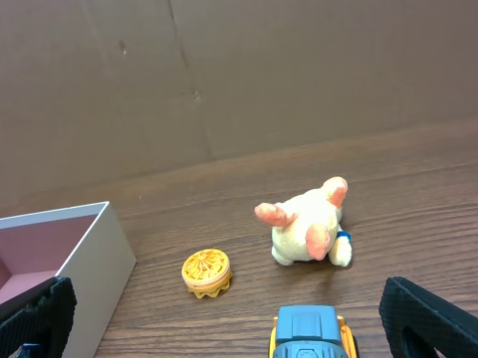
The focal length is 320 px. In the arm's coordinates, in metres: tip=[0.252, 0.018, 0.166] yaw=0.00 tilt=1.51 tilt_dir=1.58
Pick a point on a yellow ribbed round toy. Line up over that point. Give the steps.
Yellow ribbed round toy: at (207, 273)
Spot straight below the gripper: below the picture
Offset right in the picture ≈ -0.054 m
Offset up in the picture ≈ 0.179 m
Picture right, in the arm's axes = (cos(yaw), sin(yaw)) = (cos(0.00), sin(0.00)) = (1.000, 0.000)
Picture up, in the arm's axes = (-sin(yaw), cos(yaw)) = (0.000, 1.000)
Move = offset right × picture right + offset up × picture up = -0.054 × (1.000, 0.000) + 0.179 × (0.000, 1.000) = (-0.054, 0.179) m
New position = tip + move = (0.252, 0.018) + (-0.054, 0.179) = (0.198, 0.197) m
Length of the move = √((-0.054)² + 0.179²) = 0.187 m
Lined up to begin with (within 0.02 m)? 0.187 ≥ 0.02, so no
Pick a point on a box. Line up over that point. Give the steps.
Box: at (17, 250)
Spot straight below the gripper: below the picture
Offset right in the picture ≈ -0.316 m
Offset up in the picture ≈ 0.262 m
Picture right, in the arm's axes = (cos(yaw), sin(yaw)) = (cos(0.00), sin(0.00)) = (1.000, 0.000)
Picture up, in the arm's axes = (-sin(yaw), cos(yaw)) = (0.000, 1.000)
Move = offset right × picture right + offset up × picture up = -0.316 × (1.000, 0.000) + 0.262 × (0.000, 1.000) = (-0.316, 0.262) m
New position = tip + move = (0.252, 0.018) + (-0.316, 0.262) = (-0.064, 0.280) m
Length of the move = √((-0.316)² + 0.262²) = 0.410 m
Lined up to begin with (within 0.02 m)? 0.410 ≥ 0.02, so no
